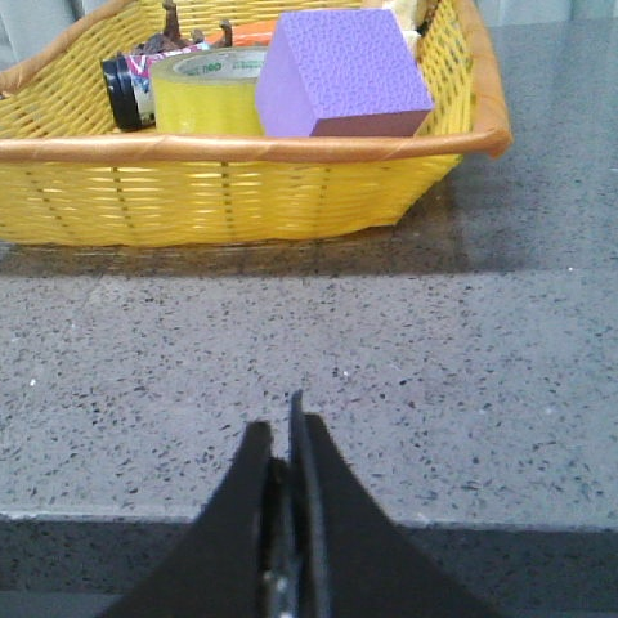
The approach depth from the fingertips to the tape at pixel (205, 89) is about 0.269 m.
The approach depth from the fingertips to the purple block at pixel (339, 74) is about 0.211 m.
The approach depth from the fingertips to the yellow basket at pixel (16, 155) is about 0.174 m.
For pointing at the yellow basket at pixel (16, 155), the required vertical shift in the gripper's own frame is up.
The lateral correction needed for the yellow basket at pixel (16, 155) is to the left.
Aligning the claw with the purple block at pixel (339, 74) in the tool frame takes 0.025 m to the right and 0.063 m up.
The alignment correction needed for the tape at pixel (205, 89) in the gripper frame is 0.043 m to the left and 0.054 m up.
